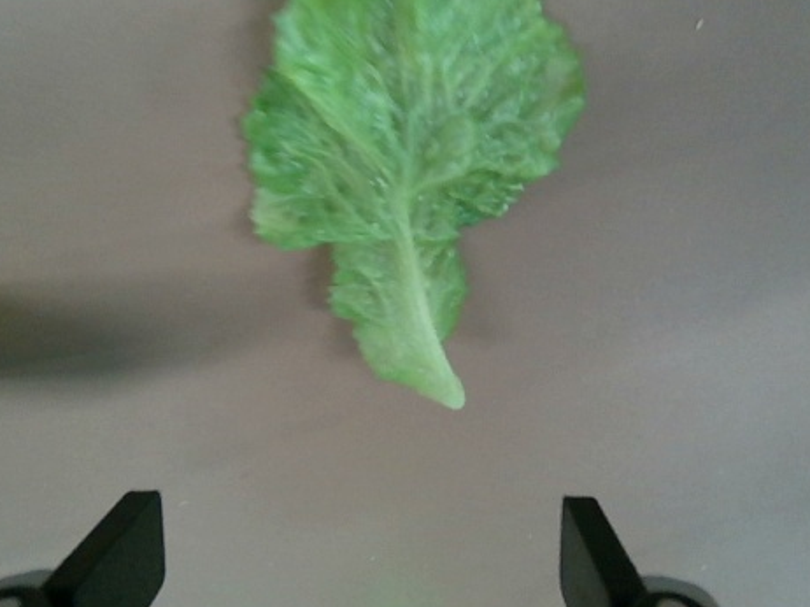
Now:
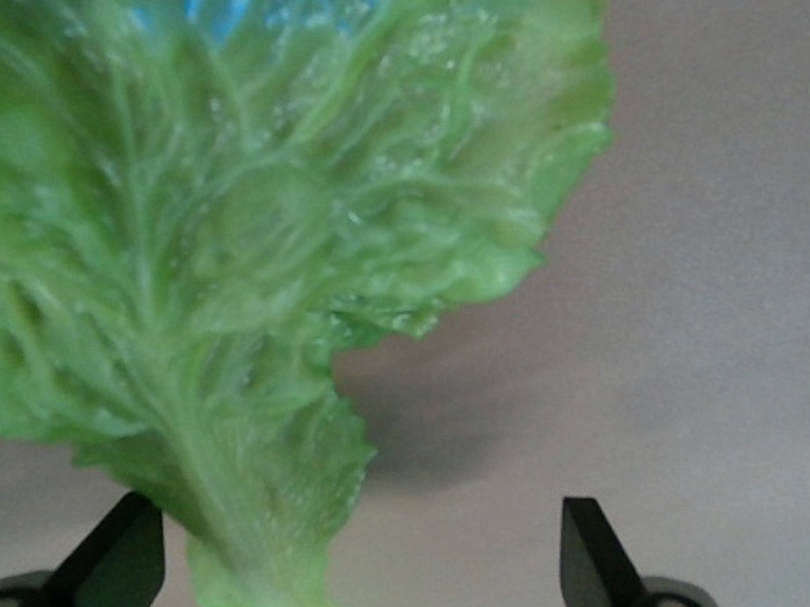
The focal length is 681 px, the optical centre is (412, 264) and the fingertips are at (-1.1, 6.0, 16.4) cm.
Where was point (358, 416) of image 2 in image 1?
[463, 269]
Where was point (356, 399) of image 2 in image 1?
[463, 258]
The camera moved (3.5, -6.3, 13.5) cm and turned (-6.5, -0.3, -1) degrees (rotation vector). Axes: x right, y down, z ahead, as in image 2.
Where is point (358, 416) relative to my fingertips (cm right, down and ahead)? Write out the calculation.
Match in image 1: (463, 269)
Lens distortion: small
With the camera's turn undone = (463, 269) rotated by (6.5, 0.3, 1) degrees = (467, 192)
Parallax in y = 192 - 416 = -224 px
Pixels from centre = 192 - 264 = -72 px
Depth = (focal length * move down - pixels from centre * move ahead) / parallax = (681 * (-6.3) - (-72) * 13.5) / (-224) = (-4290.3 - (-972)) / (-224) = -3318.3 / (-224) = 14.8 cm
Right of the camera = (x - centre x) * depth / focal length = (358 - 412) * 14.8 / 681 = -1.2 cm
Down from the camera = (y - centre y) * depth / focal length = (416 - 264) * 14.8 / 681 = 3.3 cm
Offset = (right, down, depth) - fingertips = (-1.2, 3.3, 14.8) - (-1.1, 6.0, 16.4) = (-0.1, -2.7, -1.6) cm
Between the fingers? no
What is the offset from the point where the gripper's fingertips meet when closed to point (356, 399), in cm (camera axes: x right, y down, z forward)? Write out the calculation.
Match in image 1: (463, 258)
Lens distortion: small
With the camera's turn undone = (463, 258) rotated by (6.5, 0.3, 1) degrees = (468, 181)
Parallax in y = 181 - 399 = -218 px
Pixels from centre = 181 - 264 = -83 px
Depth = (focal length * move down - pixels from centre * move ahead) / parallax = (681 * (-6.3) - (-83) * 13.5) / (-218) = (-4290.3 - (-1120.5)) / (-218) = -3169.8 / (-218) = 14.5 cm
Right of the camera = (x - centre x) * depth / focal length = (356 - 412) * 14.5 / 681 = -1.2 cm
Down from the camera = (y - centre y) * depth / focal length = (399 - 264) * 14.5 / 681 = 2.9 cm
Offset = (right, down, depth) - fingertips = (-1.2, 2.9, 14.5) - (-1.1, 6.0, 16.4) = (-0.1, -3.1, -1.9) cm
Between the fingers? no
